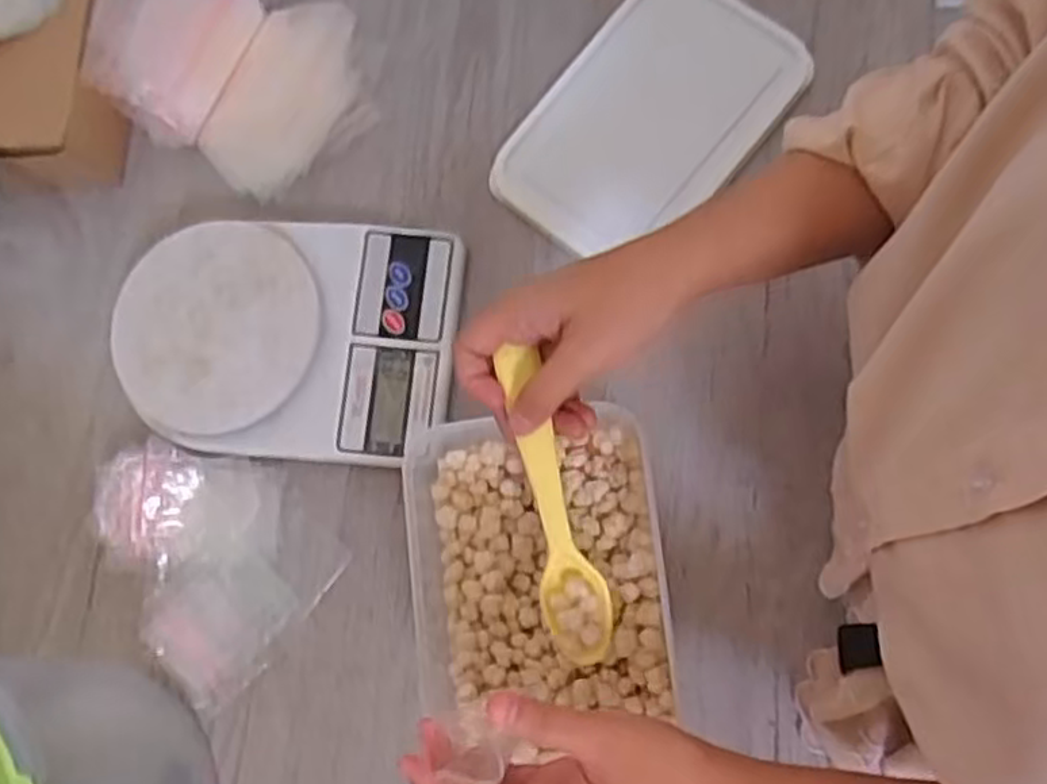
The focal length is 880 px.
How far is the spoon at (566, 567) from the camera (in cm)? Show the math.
Edge pixels: (525, 346), (590, 668)
Physical span parallel to the image plane ≈ 15.3 cm
Span in pixels = √((590 − 525)² + (668 − 346)²) = 328 px
Depth = focal length × physical span / span in pixels = 880 × 15.3 / 328 = 41.0 cm
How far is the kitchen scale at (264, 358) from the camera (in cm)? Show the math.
Edge pixels: (108, 342), (454, 342)
Physical span parallel to the image plane ≈ 21.6 cm
Span in pixels = 454 − 108 = 346 px
Depth = focal length × physical span / span in pixels = 880 × 21.6 / 346 = 54.9 cm
